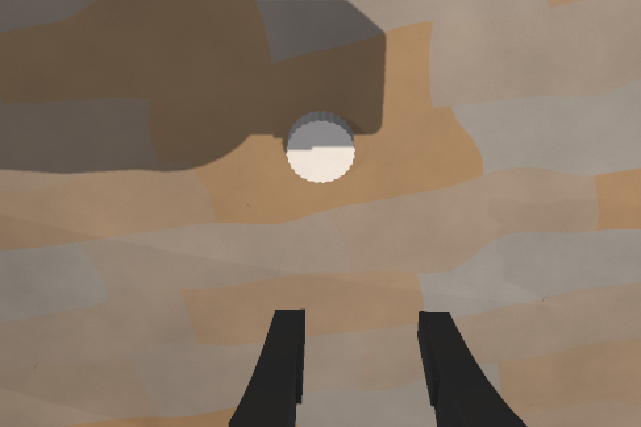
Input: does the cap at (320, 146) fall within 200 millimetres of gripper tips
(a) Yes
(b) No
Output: a
